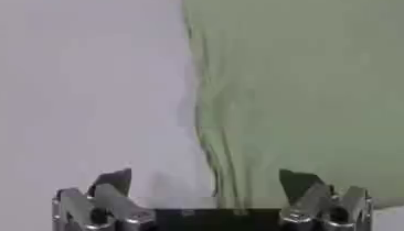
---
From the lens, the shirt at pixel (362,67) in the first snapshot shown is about 38.3 centimeters away.
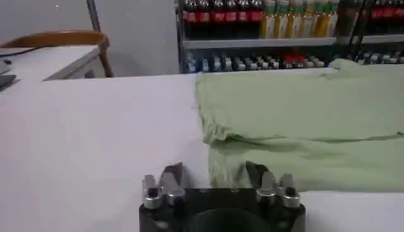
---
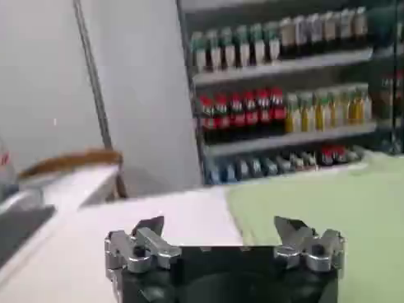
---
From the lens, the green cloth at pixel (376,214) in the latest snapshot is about 42.3 centimeters away.
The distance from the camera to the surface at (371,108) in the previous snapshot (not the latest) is 34.2 centimeters.
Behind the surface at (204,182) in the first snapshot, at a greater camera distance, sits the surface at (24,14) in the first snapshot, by 24.1 centimeters.
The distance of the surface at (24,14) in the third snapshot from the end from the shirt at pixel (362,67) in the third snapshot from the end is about 45.0 centimeters.
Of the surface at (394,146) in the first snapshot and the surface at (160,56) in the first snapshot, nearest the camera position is the surface at (394,146) in the first snapshot.
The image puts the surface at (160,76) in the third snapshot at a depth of 182.9 centimeters.
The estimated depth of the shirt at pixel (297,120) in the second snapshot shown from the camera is 31.2 centimeters.
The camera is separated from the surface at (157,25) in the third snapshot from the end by 47.0 centimeters.
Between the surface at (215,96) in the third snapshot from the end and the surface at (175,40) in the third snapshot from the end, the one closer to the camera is the surface at (215,96) in the third snapshot from the end.
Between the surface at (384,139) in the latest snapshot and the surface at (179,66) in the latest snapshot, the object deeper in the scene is the surface at (179,66) in the latest snapshot.
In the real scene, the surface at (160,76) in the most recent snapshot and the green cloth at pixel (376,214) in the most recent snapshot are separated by 162.6 centimeters, point to point.
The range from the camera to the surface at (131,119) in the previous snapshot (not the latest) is 32.5 centimeters.
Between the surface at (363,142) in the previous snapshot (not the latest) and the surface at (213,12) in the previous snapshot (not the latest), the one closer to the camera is the surface at (363,142) in the previous snapshot (not the latest).
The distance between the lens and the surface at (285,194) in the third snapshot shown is 54.6 centimeters.
